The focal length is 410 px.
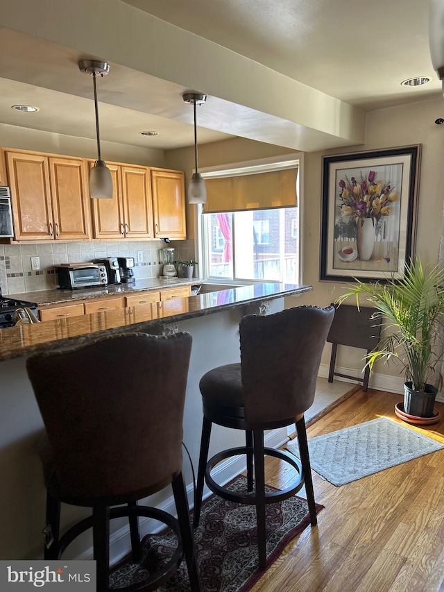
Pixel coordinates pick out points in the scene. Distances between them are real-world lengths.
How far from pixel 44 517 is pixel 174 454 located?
673 mm

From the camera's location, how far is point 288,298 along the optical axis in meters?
4.35

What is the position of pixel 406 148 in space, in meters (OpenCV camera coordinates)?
(1.54, -1.23, 3.41)

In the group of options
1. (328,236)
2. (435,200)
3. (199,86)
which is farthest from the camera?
(328,236)

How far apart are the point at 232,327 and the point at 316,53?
165cm

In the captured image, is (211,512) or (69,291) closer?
(211,512)

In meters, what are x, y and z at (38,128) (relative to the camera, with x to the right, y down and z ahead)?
(-1.74, -1.59, 3.87)

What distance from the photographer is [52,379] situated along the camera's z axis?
106 centimetres

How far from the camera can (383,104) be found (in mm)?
3377

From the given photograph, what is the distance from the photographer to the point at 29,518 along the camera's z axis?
1.52 metres

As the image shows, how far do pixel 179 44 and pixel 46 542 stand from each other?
2217 mm

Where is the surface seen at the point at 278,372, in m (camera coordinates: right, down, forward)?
(0.23, 0.31, 1.67)

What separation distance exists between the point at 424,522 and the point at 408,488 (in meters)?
0.28

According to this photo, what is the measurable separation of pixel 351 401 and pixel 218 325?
1.86 meters

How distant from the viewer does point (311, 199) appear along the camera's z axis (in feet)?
13.1

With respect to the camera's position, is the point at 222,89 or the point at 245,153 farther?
the point at 245,153

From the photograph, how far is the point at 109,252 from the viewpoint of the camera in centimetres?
464

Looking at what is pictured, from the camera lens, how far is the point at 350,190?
3.74m

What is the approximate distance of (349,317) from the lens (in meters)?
3.84

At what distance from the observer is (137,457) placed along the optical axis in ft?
3.98

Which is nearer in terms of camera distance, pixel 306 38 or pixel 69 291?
pixel 306 38

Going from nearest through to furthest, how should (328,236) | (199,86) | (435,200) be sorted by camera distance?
(199,86), (435,200), (328,236)

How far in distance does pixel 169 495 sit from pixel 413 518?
4.12 ft
